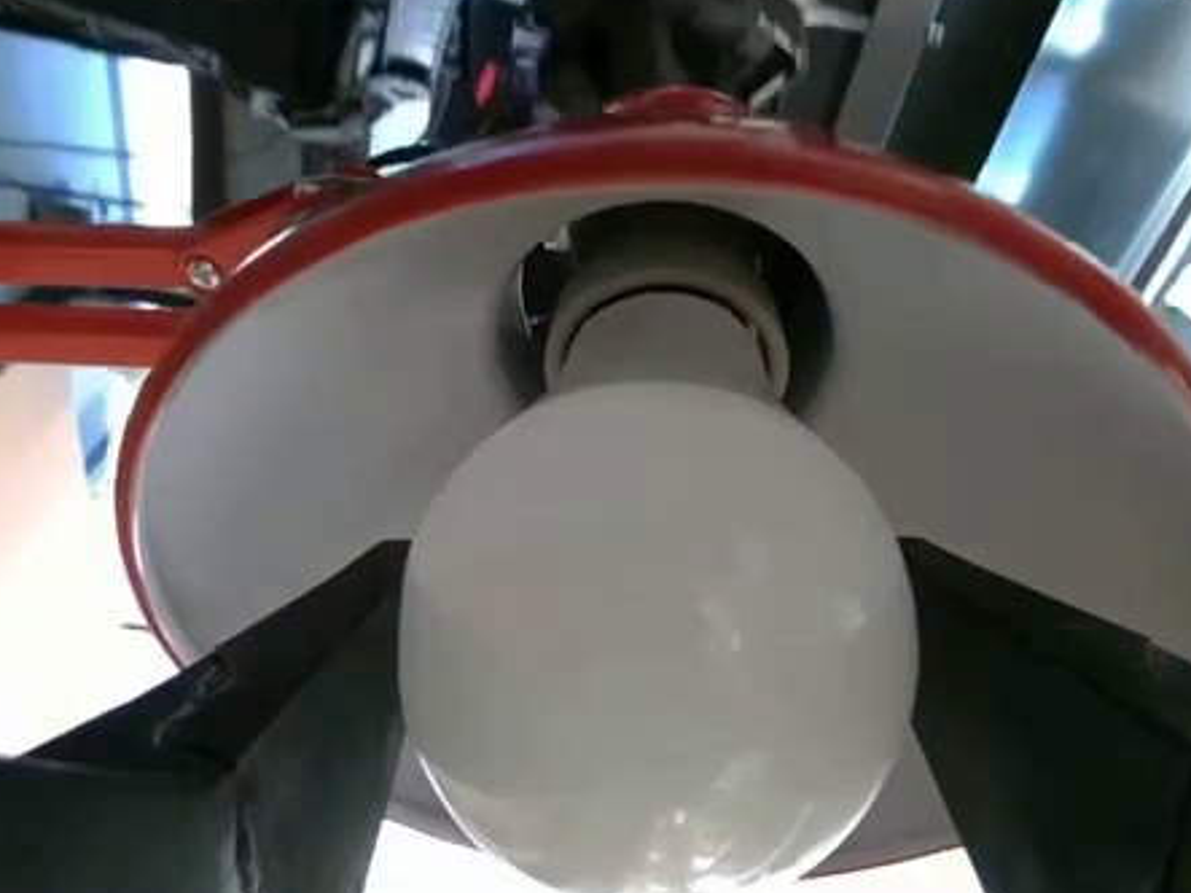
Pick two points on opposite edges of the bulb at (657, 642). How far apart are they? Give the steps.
Actual span ≈ 5.3 cm
Endpoints: (401, 642), (915, 642)
Span in the image = 915 − 401 = 514 px
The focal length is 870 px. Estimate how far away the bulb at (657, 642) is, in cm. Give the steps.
Depth = focal length × actual span ÷ span in the image = 870 × 5.3 ÷ 514 = 9.0 cm
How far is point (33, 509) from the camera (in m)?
1.047
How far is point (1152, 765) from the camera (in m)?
0.061
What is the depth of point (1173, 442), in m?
0.115
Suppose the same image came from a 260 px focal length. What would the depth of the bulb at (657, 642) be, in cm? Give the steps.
Depth = focal length × actual span ÷ span in the image = 260 × 5.3 ÷ 514 = 2.7 cm
